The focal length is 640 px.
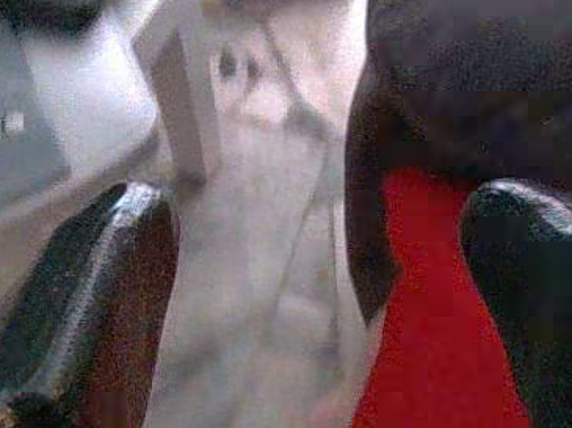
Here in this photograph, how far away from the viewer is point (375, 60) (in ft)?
0.888

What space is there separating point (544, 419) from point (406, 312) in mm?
246

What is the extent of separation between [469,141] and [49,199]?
266 mm

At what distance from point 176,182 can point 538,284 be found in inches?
31.54

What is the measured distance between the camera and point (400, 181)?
0.340 metres

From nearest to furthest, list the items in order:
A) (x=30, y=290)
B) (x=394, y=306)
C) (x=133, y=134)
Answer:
(x=30, y=290)
(x=394, y=306)
(x=133, y=134)

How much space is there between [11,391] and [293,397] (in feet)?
2.300

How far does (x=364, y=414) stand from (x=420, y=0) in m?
0.228

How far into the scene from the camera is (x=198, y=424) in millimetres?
720

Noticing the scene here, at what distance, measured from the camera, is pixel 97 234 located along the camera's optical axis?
77 millimetres

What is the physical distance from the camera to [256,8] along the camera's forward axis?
98.9 cm

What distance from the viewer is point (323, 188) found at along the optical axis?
0.846 meters

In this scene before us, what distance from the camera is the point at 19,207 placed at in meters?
0.396

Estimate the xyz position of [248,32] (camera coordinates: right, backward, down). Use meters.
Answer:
(-0.059, -0.967, -0.284)

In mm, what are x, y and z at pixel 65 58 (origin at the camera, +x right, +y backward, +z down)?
(-157, -439, -110)

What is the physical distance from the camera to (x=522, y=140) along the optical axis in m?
0.253

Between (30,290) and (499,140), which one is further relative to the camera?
(499,140)

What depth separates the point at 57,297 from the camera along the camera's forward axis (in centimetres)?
6.7

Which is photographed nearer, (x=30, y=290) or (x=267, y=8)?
(x=30, y=290)

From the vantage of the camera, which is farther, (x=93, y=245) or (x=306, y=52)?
(x=306, y=52)

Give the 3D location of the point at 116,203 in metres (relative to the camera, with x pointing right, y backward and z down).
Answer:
(-0.023, -0.086, -0.002)

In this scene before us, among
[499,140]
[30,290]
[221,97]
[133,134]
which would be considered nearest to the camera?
[30,290]
